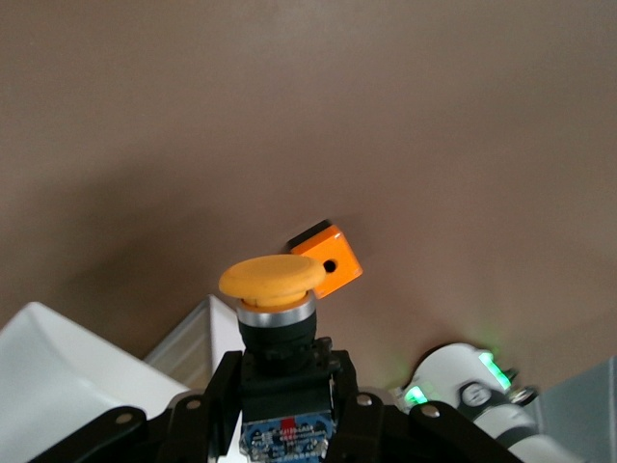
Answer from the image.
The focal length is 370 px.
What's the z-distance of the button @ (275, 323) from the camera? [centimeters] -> 12.7cm
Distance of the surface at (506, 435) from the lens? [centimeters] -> 53.9cm
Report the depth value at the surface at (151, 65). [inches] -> 17.5in
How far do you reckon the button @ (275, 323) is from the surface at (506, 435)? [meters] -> 0.573m
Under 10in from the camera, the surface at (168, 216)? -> Nope
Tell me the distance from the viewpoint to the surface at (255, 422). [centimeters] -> 13.3cm
